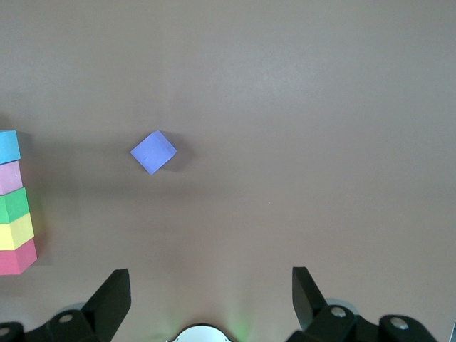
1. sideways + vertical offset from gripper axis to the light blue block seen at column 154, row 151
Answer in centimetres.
You'd move 13.2 centimetres left and 5.6 centimetres up.
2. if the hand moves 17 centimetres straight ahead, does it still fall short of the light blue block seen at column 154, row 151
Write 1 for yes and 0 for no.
1
